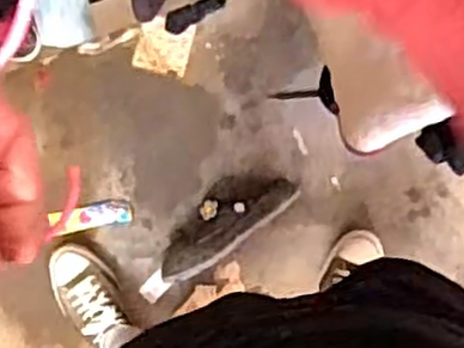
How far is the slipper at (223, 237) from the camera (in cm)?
142.5
